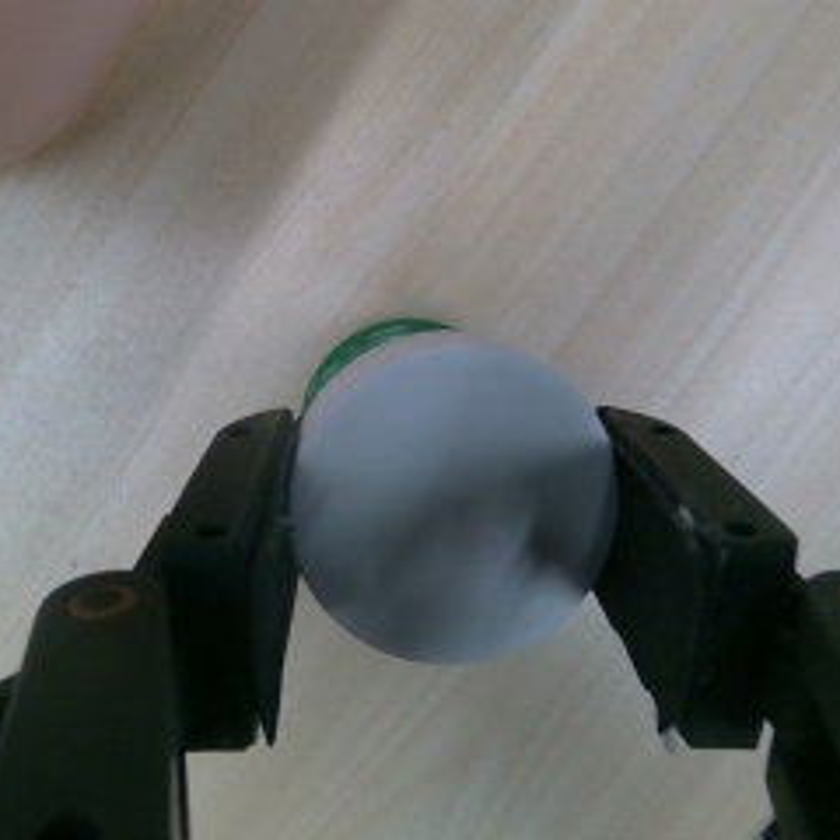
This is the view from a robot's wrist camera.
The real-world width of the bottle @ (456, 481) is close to 3.9 centimetres.
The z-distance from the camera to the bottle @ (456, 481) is 9.0 centimetres.
